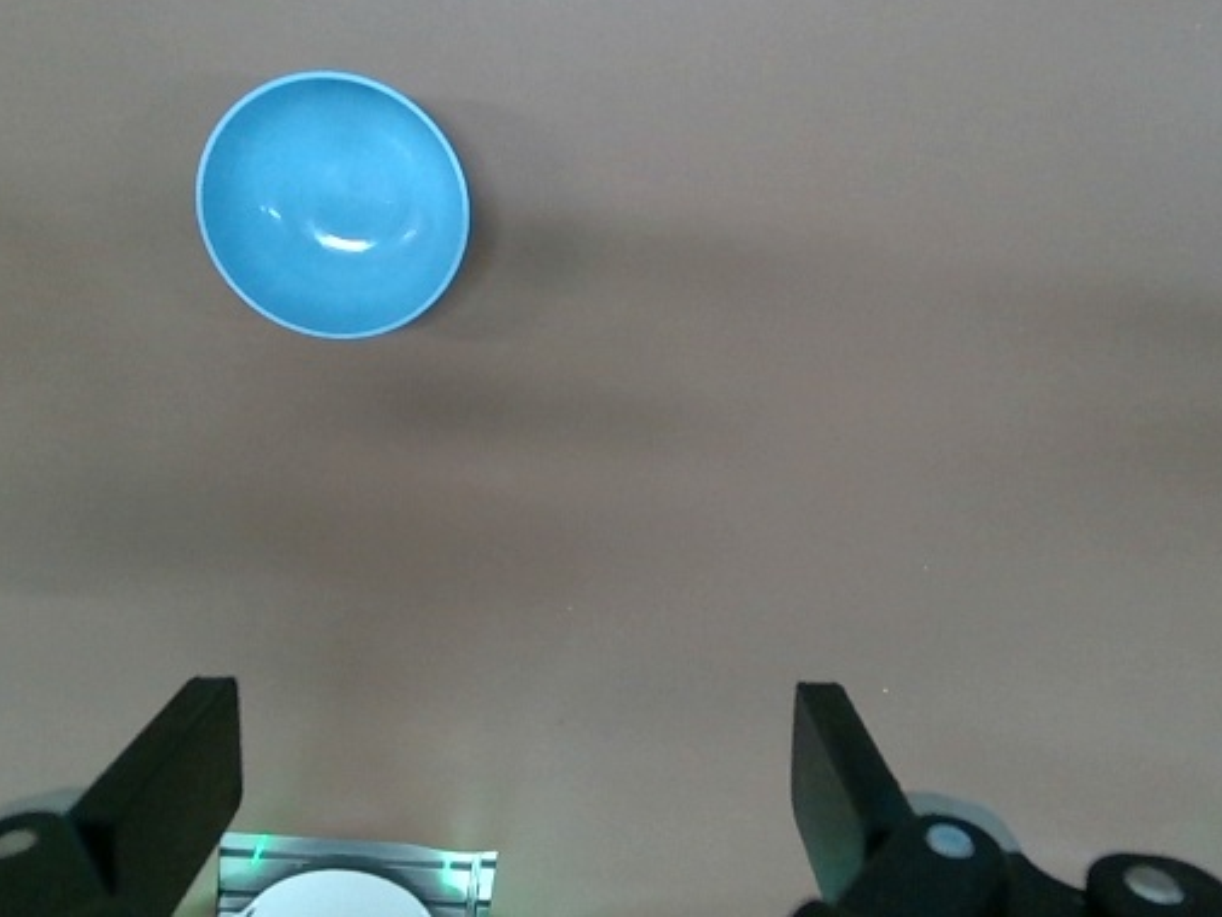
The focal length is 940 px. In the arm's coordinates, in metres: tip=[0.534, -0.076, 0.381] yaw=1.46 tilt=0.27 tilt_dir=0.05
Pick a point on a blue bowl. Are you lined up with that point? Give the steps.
Blue bowl: pixel (335, 214)
Spot straight below the gripper: (529, 220)
Offset right in the picture ≈ -0.103 m
Offset up in the picture ≈ 0.011 m
Picture right, in the arm's axes = (cos(yaw), sin(yaw)) = (cos(1.46), sin(1.46)) = (0.111, 0.994)
Picture up, in the arm's axes = (-sin(yaw), cos(yaw)) = (-0.994, 0.111)
Move = offset right × picture right + offset up × picture up = -0.103 × (0.111, 0.994) + 0.011 × (-0.994, 0.111) = (-0.022, -0.101) m
New position = tip + move = (0.534, -0.076) + (-0.022, -0.101) = (0.512, -0.177) m
Length of the move = √((-0.022)² + (-0.101)²) = 0.103 m
Lined up (within 0.02 m)? 0.103 ≥ 0.02, so no
